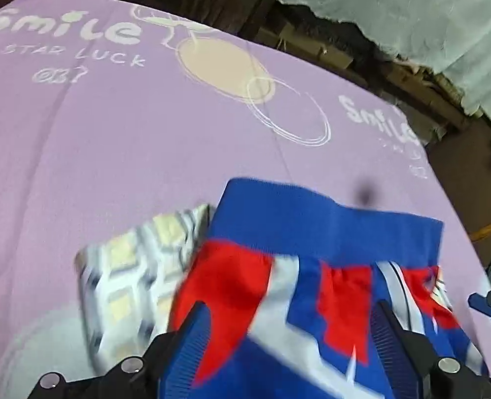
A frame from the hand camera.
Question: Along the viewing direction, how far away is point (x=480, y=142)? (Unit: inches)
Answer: 49.7 inches

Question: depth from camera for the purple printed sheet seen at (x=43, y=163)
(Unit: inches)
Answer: 7.6 inches

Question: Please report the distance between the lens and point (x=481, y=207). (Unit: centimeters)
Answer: 120.4 centimeters

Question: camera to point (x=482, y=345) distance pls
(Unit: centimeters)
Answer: 29.5 centimeters

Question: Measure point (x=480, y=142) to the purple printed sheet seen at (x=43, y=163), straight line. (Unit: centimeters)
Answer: 179.6 centimeters

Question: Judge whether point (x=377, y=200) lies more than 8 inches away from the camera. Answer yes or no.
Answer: yes

